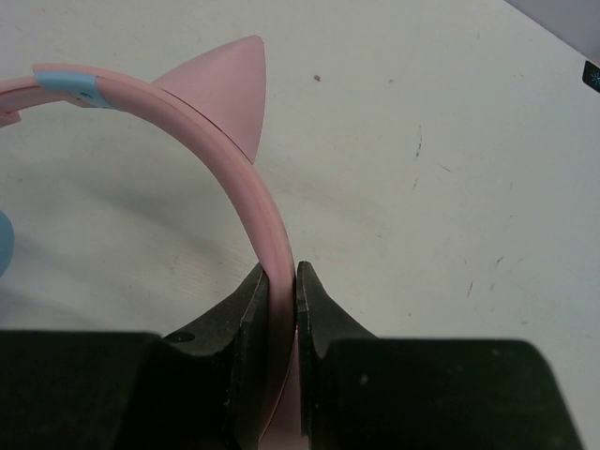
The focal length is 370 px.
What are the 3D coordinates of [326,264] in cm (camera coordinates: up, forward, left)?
(-2.7, 29.0, -2.1)

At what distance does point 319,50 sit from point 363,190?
134 mm

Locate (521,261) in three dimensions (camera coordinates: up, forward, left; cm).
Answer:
(-2.9, 34.5, -21.0)

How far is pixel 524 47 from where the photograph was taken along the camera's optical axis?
40.3 cm

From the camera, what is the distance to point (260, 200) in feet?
0.41

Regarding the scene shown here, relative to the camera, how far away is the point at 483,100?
1.214ft

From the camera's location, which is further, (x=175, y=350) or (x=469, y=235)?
(x=469, y=235)

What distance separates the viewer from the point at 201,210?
27.0cm

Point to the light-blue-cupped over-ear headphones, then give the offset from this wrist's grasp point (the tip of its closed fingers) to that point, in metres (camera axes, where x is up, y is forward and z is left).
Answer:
(251, 202), offset (0.026, -0.026, 0.010)

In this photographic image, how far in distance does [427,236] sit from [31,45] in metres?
0.34

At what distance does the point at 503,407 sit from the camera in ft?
0.10

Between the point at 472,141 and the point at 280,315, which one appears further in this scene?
the point at 472,141

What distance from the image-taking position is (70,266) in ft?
0.79

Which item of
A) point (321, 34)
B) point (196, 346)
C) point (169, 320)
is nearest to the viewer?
point (196, 346)

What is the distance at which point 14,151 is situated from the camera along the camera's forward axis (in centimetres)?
24.3

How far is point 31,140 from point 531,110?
17.96 inches

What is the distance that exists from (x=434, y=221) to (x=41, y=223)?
30.2cm

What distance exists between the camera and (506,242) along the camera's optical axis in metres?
0.34
